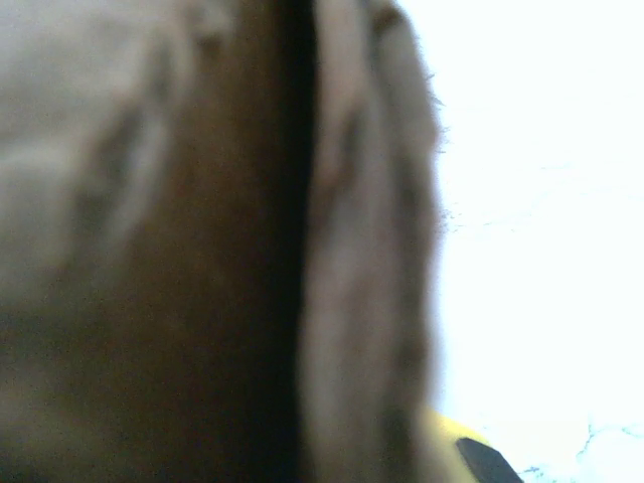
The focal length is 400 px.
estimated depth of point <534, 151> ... 203 millimetres
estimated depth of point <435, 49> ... 236 millimetres
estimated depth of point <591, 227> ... 184 millimetres
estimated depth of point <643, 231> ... 182 millimetres
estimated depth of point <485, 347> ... 163 millimetres
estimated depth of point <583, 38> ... 236 millimetres
